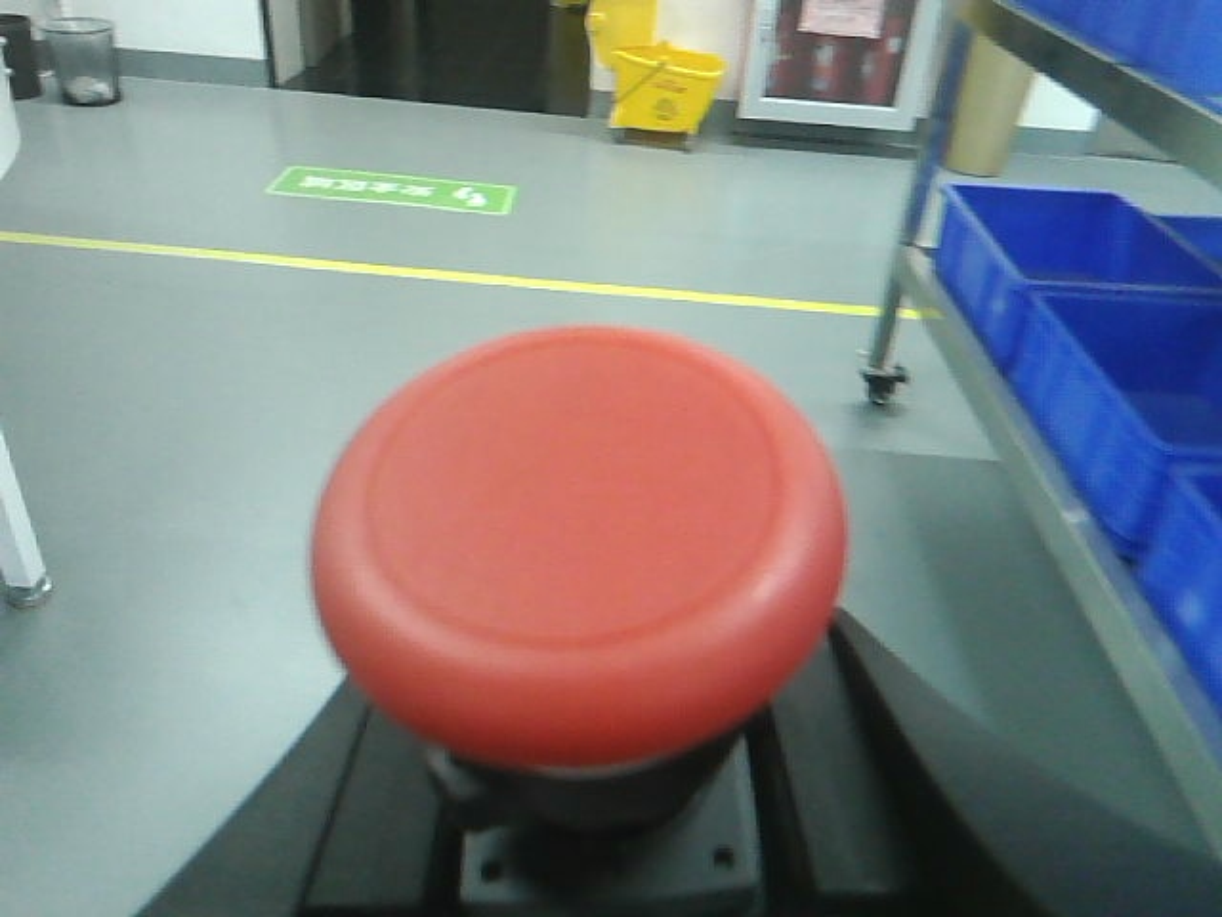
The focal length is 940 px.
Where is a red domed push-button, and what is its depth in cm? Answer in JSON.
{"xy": [577, 545], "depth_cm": 7.3}
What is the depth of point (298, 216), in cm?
288.1
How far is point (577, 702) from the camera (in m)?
0.066
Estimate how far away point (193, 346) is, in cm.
217.5
